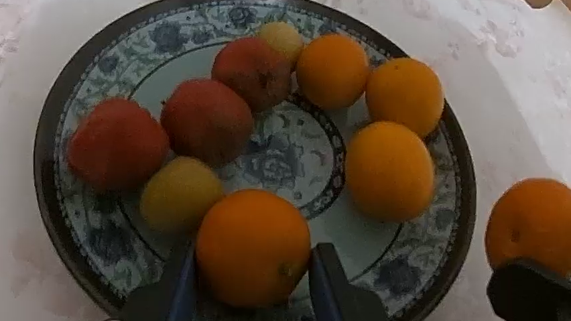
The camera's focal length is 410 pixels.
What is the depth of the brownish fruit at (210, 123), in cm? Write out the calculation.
Real size ≈ 3.1 cm
Edges: (166, 101), (247, 142)
Size in the image = √((247 - 166)² + (142 - 101)²) = 91 px
Depth = focal length · real size / size in the image = 410 · 3.1 / 91 = 14.0 cm
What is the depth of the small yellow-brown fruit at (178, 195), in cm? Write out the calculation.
Real size ≈ 2.6 cm
Edges: (151, 227), (206, 165)
Size in the image = √((206 - 151)² + (227 - 165)²) = 83 px
Depth = focal length · real size / size in the image = 410 · 2.6 / 83 = 12.8 cm
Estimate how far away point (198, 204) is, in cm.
12.5
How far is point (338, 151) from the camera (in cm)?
17.0
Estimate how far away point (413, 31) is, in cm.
23.8
